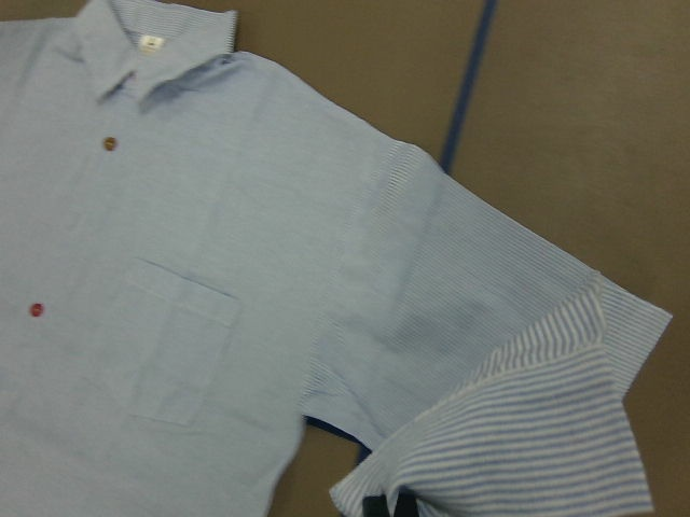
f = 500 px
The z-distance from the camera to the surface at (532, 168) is 366 millimetres.
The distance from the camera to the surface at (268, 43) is 450 millimetres.
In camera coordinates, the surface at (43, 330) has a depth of 446 millimetres.
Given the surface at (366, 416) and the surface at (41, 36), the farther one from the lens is the surface at (41, 36).
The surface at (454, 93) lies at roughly 394 millimetres from the camera.
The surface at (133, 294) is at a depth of 428 millimetres.
